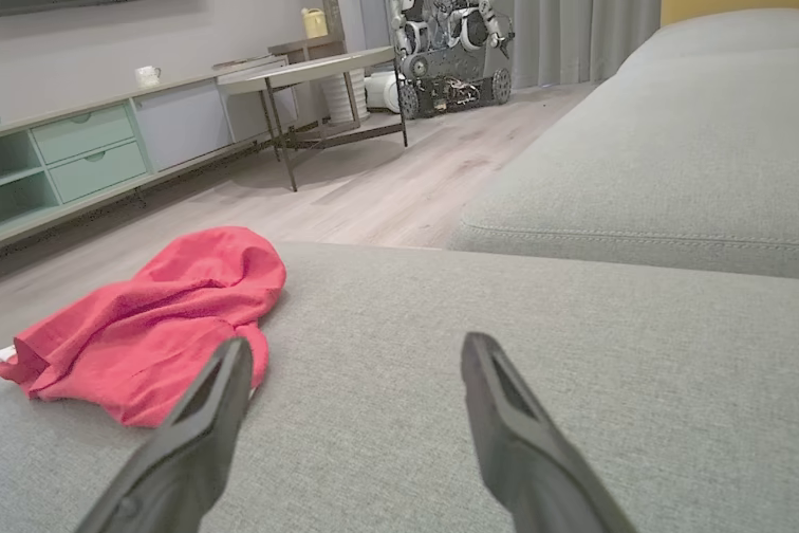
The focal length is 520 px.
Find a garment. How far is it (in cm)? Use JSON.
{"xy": [148, 327], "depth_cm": 35.6}
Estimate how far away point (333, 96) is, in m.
3.398
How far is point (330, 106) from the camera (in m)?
3.442
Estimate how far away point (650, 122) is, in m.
0.719
